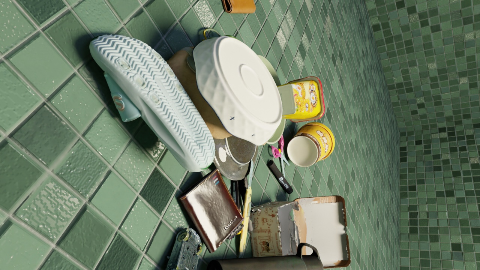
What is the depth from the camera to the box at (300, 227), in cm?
83.3
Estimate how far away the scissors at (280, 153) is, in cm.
95.4
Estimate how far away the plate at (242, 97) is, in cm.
59.8
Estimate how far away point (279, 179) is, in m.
0.91
